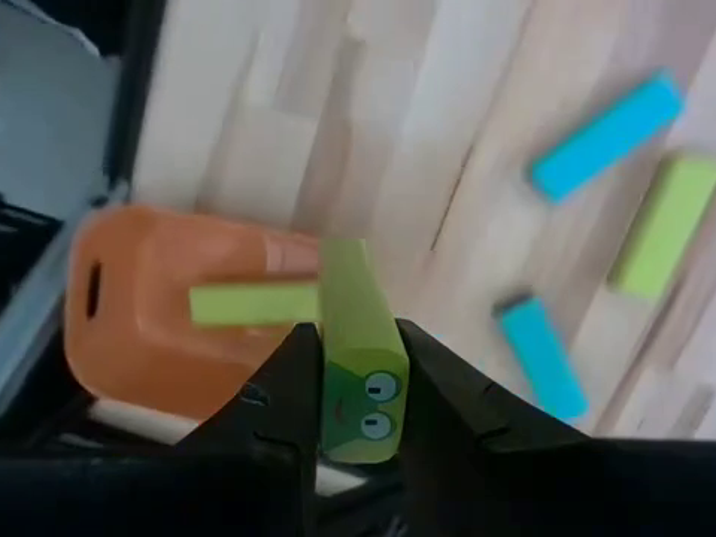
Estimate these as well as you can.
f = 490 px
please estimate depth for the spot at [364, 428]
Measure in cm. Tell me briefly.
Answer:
9 cm, roughly.
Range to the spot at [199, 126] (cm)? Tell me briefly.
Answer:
27 cm, roughly.
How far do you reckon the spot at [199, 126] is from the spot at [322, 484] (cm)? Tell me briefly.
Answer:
Best guess: 22 cm.
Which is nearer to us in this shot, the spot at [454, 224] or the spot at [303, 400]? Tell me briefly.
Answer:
The spot at [303, 400], by the look of it.
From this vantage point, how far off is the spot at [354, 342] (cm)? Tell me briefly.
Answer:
Depth: 9 cm.
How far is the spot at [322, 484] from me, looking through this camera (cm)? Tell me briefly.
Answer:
Roughly 29 cm from the viewpoint.
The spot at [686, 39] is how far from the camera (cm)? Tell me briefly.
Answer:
It's 25 cm away.
